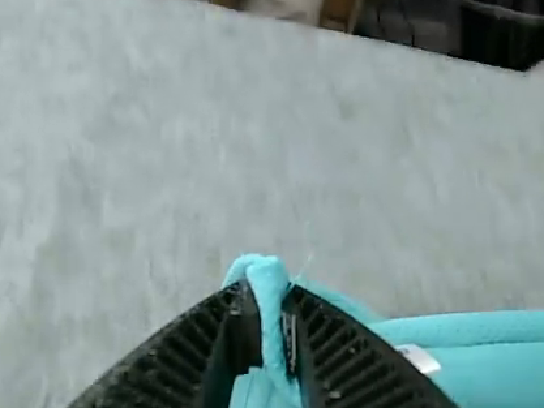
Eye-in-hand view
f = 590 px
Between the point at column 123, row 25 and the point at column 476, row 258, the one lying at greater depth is the point at column 123, row 25.
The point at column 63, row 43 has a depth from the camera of 0.44 m.
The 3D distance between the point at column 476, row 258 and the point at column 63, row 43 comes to 0.32 m.
